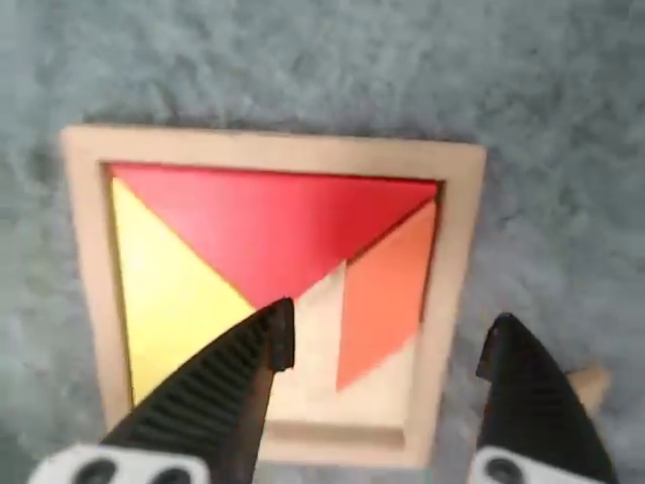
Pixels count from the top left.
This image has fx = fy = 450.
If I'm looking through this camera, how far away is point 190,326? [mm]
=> Point 190,326 lies at roughly 154 millimeters from the camera.
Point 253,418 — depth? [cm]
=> The z-distance from the camera to point 253,418 is 9.4 centimeters.
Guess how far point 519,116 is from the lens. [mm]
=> The range from the camera to point 519,116 is 132 millimeters.
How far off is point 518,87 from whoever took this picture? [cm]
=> The distance from the camera to point 518,87 is 12.9 centimeters.
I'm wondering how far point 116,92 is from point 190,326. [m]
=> In the real scene, point 190,326 and point 116,92 are separated by 0.077 meters, point to point.
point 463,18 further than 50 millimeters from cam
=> Yes.
